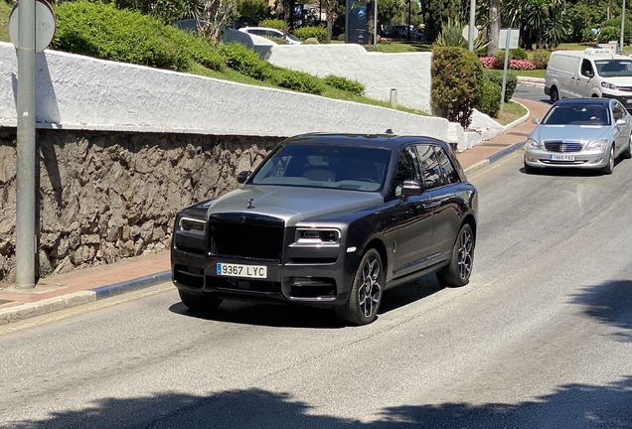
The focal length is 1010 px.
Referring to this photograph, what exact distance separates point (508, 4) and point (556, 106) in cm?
4136

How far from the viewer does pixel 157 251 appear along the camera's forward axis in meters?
14.1

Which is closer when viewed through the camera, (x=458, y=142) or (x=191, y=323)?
(x=191, y=323)

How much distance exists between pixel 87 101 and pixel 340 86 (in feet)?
48.4

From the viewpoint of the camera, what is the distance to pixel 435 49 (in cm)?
2866

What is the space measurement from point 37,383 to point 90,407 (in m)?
0.87

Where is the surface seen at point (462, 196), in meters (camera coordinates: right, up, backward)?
(1.77, 0.22, -12.26)

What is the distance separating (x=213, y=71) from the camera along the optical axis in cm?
2020

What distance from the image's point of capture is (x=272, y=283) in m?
9.38

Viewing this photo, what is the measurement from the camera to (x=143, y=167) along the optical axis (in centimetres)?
1358

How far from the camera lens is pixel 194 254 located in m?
9.75

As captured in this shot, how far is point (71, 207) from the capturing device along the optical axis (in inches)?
480

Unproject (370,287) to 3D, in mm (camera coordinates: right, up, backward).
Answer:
(529, -714, -9906)

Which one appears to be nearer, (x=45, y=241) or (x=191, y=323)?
(x=191, y=323)

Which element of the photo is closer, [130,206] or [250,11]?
[130,206]

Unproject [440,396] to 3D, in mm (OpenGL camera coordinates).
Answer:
(902, -1319, -7332)

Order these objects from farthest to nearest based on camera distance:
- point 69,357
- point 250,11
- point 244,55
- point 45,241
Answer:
point 250,11 > point 244,55 > point 45,241 > point 69,357

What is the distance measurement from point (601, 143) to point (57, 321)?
639 inches

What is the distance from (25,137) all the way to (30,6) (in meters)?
1.40

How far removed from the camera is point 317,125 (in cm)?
1944

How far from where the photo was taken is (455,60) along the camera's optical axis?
28.3m

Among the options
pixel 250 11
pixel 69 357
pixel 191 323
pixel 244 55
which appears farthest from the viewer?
pixel 250 11

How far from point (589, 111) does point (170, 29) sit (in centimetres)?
1088
